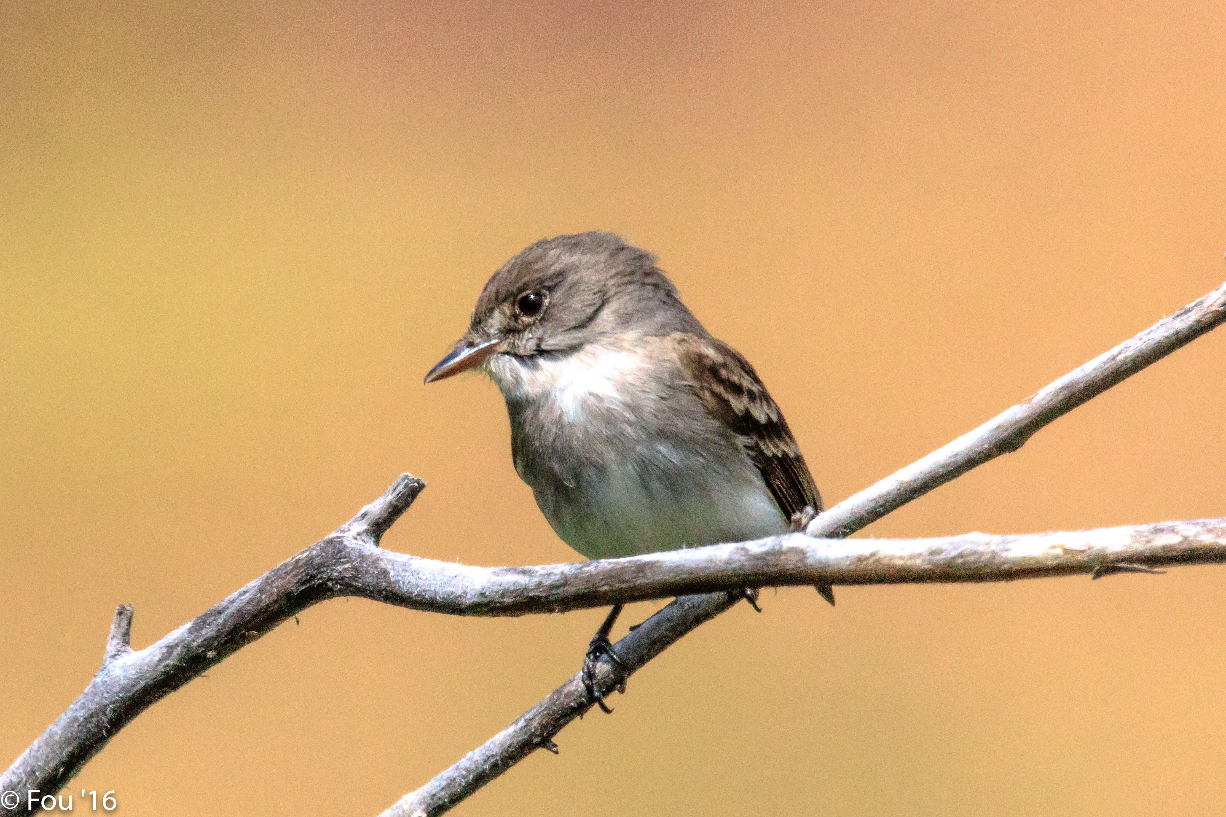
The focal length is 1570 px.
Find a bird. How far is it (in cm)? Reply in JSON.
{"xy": [628, 408], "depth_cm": 31.6}
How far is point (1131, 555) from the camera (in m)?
0.207
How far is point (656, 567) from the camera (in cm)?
22.0
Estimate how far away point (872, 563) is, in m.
0.215
